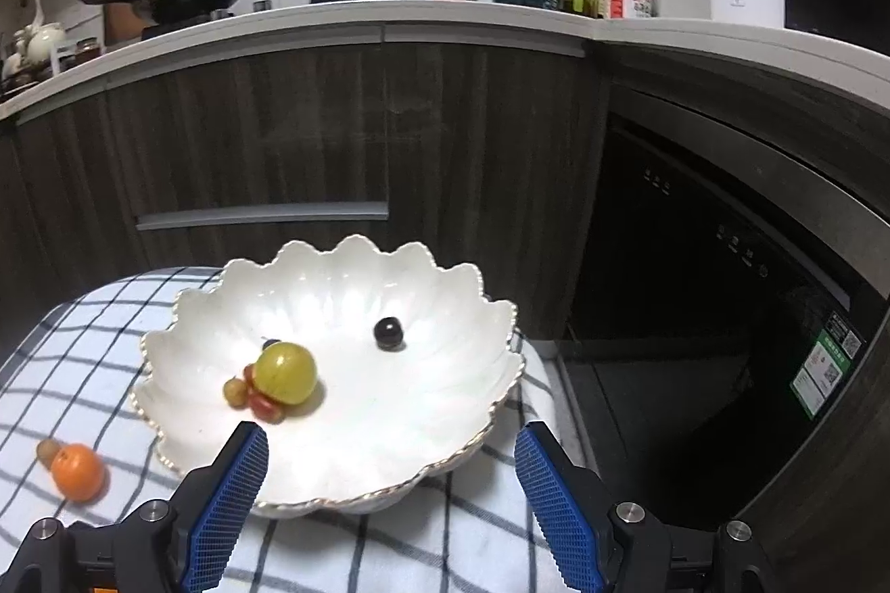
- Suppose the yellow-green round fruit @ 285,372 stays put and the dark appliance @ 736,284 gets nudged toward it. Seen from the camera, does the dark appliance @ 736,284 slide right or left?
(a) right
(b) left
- b
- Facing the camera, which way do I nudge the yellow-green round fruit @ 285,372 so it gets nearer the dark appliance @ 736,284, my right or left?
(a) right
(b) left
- b
